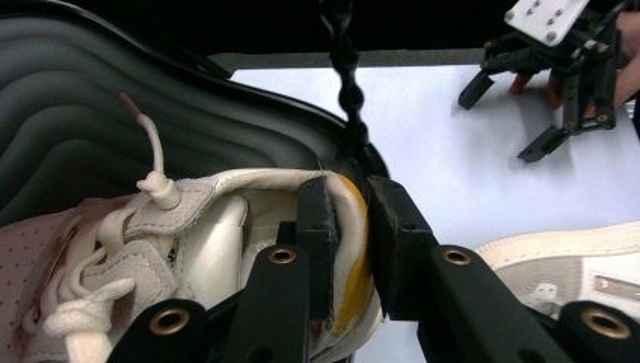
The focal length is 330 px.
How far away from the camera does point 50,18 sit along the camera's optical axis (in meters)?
0.234

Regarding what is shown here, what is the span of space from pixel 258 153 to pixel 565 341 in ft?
0.639

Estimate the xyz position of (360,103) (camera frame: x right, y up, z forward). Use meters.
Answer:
(0.026, 0.048, 0.202)

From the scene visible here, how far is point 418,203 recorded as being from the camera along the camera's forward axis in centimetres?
31.5

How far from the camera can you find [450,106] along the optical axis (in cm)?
38.7

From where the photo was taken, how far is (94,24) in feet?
0.796

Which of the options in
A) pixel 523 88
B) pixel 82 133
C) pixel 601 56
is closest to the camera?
pixel 82 133

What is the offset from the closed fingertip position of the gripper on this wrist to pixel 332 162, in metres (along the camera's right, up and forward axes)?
(-0.001, 0.019, 0.115)

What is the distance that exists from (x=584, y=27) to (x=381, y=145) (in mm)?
197

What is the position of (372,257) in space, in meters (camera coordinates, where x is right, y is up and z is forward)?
(0.015, -0.022, 0.094)

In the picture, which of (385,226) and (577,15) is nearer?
(385,226)

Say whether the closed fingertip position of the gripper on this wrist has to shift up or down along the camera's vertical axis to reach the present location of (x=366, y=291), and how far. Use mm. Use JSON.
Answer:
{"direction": "down", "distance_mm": 25}

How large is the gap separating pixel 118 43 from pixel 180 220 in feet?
0.732

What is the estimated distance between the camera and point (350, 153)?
9.10 inches

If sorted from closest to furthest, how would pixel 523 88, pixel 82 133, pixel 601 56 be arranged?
pixel 82 133
pixel 601 56
pixel 523 88

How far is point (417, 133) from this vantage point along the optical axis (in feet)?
1.216

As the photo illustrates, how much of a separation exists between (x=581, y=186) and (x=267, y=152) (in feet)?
0.925

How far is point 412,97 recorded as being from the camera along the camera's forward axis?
1.346ft

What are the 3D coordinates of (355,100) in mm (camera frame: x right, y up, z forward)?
(23, 49, 199)

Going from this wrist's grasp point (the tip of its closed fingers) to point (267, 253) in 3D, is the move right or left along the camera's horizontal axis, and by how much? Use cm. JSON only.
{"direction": "left", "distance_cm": 2.2}

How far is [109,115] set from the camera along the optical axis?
0.741 ft

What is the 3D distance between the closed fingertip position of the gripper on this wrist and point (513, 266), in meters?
0.139

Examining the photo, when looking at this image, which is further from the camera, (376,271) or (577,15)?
(577,15)

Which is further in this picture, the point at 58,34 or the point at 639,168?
the point at 639,168

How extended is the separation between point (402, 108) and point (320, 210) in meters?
0.347

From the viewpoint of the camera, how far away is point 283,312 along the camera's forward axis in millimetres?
55

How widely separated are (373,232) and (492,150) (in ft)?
0.967
